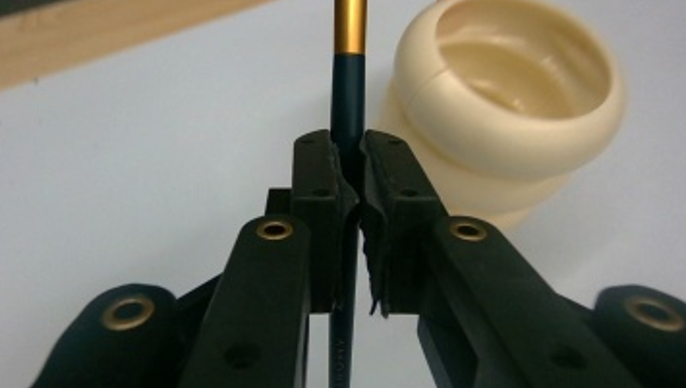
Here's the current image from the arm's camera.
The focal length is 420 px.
What's farther from the viewpoint: the spot at pixel column 449, row 172 or the spot at pixel column 47, row 89?
The spot at pixel column 47, row 89

Please tell me the depth of the spot at pixel column 634, row 118 as seen from the camera. I need it in cm.
32.0cm

Ranking the spot at pixel column 47, row 149 and the spot at pixel column 325, row 387 by distance from the camera, which comes out farther?
The spot at pixel column 47, row 149

Looking at this photo, what's the depth of the spot at pixel column 6, row 182 (cm)?
22.8cm

